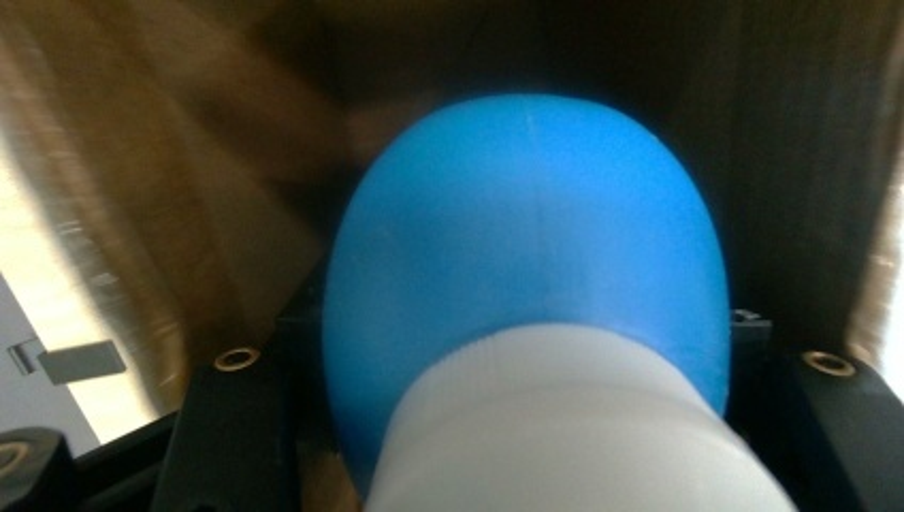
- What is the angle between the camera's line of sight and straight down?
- 22 deg.
